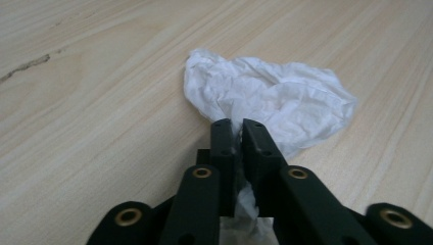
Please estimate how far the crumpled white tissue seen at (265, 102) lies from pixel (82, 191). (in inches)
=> ~3.8 in
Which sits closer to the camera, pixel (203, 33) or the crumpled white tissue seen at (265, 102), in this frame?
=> It looks like the crumpled white tissue seen at (265, 102) is nearer.
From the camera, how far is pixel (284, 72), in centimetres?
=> Roughly 12.5 cm from the viewpoint.
